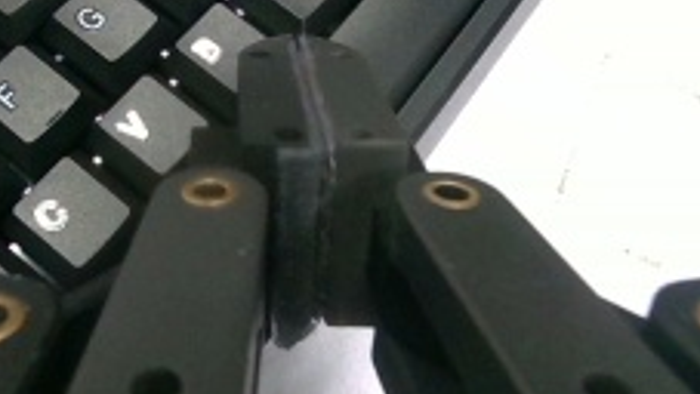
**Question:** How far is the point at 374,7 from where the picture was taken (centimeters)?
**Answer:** 12.1 centimetres.

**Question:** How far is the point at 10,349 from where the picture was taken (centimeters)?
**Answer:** 5.4 centimetres.

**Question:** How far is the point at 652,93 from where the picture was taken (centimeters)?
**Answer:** 15.2 centimetres.

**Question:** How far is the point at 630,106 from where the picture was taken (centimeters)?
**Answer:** 15.0 centimetres.

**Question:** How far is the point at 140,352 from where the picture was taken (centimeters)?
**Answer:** 5.3 centimetres.

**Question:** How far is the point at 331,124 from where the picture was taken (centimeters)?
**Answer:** 8.2 centimetres.

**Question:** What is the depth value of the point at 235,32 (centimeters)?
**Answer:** 11.2 centimetres.

